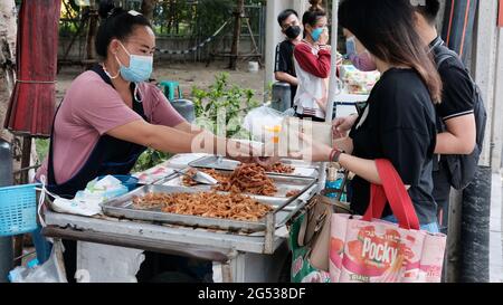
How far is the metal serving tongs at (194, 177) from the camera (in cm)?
295.5
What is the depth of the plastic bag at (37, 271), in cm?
252.0
